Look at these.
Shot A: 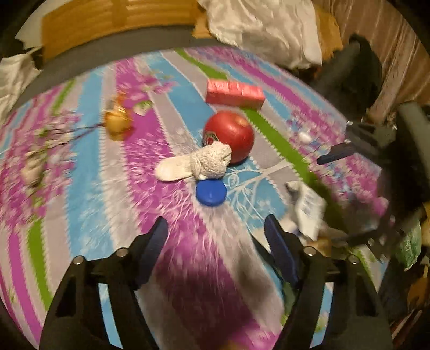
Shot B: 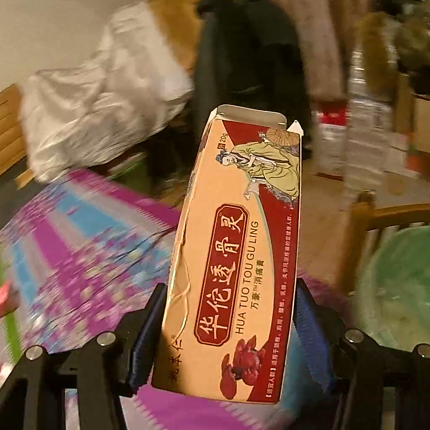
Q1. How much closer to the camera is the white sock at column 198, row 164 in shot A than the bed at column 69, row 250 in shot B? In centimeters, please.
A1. 27.6 cm

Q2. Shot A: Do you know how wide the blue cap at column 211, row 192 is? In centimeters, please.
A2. 3.9 cm

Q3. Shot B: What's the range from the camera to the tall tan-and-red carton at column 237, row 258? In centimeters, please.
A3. 10.5 cm

